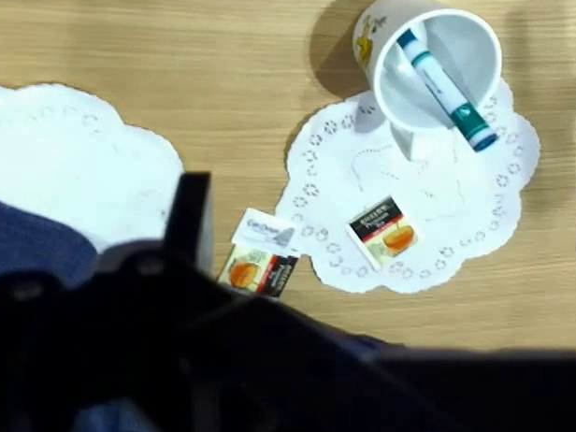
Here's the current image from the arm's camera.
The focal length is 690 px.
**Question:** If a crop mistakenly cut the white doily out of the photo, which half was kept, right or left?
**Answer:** left

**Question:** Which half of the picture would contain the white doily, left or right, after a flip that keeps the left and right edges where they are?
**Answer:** right

